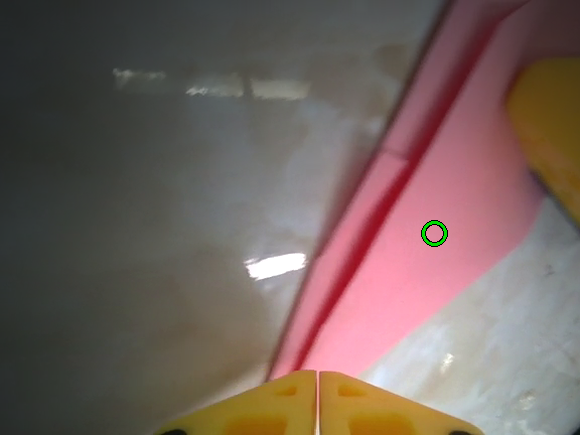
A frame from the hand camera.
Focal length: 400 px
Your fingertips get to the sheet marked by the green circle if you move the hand 35 mm right, 22 mm up and 41 mm forward.
